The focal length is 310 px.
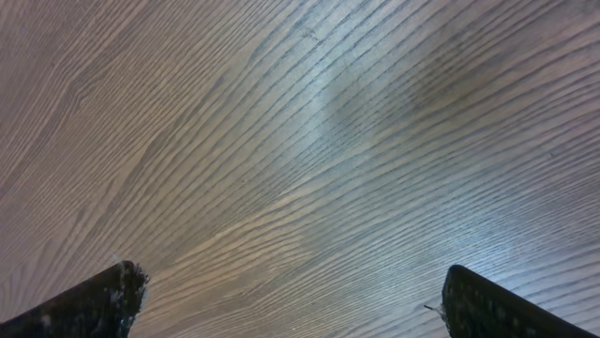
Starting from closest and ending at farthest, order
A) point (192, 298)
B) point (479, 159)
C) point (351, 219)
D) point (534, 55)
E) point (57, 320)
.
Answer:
point (57, 320) → point (534, 55) → point (479, 159) → point (351, 219) → point (192, 298)

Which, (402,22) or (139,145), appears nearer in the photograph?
(402,22)

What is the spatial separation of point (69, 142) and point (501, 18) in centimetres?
43.3

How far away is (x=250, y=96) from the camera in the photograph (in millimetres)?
271

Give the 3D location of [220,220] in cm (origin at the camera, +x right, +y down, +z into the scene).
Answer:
(-8.2, 5.6, 32.6)

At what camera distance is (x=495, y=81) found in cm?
21.8

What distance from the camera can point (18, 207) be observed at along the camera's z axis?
41.4 cm

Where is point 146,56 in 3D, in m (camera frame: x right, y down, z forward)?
(-0.142, -0.105, 0.286)

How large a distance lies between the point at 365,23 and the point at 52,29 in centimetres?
30.9

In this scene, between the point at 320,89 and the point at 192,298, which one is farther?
the point at 192,298

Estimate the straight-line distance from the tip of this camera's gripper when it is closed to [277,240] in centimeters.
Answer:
22.5

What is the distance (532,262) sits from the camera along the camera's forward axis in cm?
25.3

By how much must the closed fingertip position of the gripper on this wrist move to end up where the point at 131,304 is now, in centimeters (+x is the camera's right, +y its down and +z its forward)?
(-4.8, 0.5, -0.7)

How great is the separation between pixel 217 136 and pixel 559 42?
0.899ft

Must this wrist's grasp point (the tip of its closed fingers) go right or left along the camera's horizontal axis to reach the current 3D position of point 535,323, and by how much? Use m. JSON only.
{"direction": "right", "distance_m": 0.049}

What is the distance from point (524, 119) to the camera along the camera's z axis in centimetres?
22.1

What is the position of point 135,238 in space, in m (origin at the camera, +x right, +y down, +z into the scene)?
(-0.198, 0.086, 0.371)

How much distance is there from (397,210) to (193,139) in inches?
8.08

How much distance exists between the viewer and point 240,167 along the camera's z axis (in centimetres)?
29.8

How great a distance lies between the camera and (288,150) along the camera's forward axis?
10.98 inches

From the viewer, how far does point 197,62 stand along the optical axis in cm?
27.4

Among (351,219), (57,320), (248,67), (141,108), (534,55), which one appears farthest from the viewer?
(141,108)

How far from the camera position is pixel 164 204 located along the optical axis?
340 mm

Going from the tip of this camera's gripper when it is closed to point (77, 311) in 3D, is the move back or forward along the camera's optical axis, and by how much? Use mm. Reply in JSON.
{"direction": "back", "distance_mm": 29}

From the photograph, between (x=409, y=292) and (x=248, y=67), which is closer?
(x=248, y=67)

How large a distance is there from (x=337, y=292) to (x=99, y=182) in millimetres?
299

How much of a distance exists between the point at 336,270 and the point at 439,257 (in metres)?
0.098
